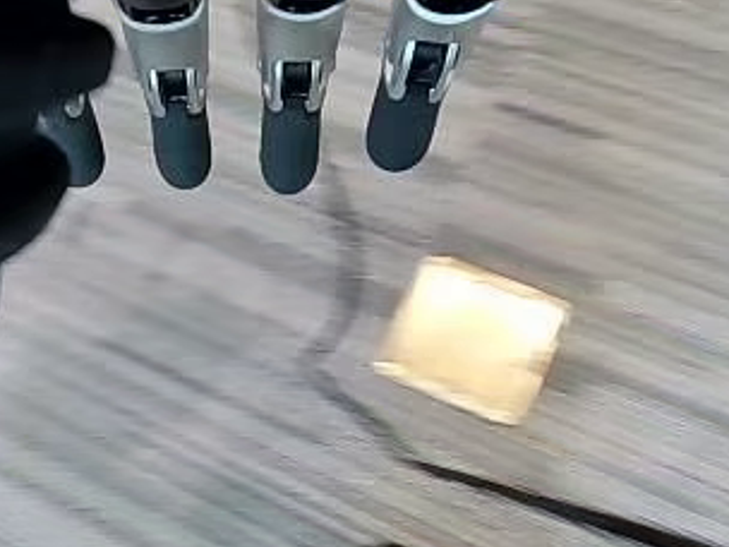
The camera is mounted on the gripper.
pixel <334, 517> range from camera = 59.0 cm
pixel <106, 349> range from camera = 64.9 cm
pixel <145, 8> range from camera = 12.9 cm
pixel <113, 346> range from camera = 64.9 cm
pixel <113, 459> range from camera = 61.3 cm
